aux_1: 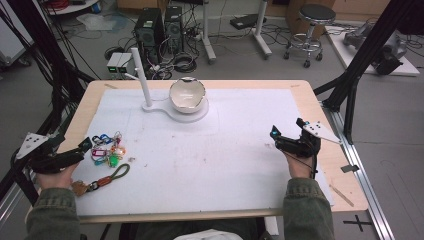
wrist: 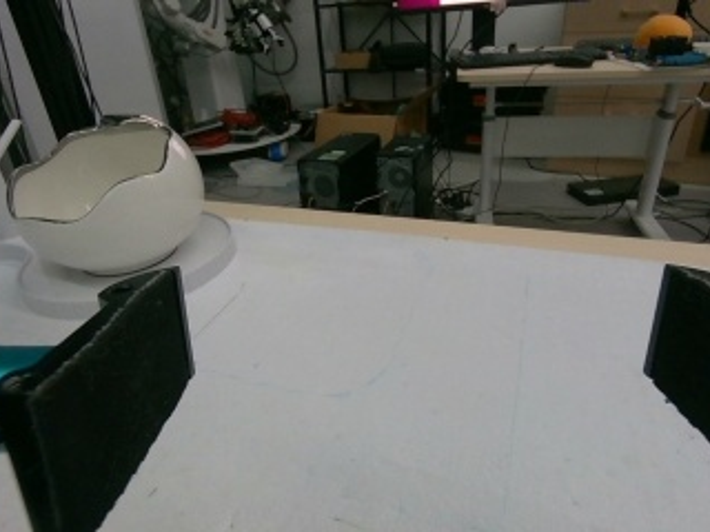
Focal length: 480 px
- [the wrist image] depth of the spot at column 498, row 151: 1.80 metres
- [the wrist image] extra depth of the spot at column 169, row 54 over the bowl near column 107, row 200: 2.47 metres
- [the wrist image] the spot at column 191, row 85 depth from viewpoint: 2.89 metres
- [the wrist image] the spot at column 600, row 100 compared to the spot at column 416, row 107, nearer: the spot at column 600, row 100
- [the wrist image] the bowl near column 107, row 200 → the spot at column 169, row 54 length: 2.88 metres
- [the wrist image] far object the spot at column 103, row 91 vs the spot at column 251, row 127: the spot at column 251, row 127
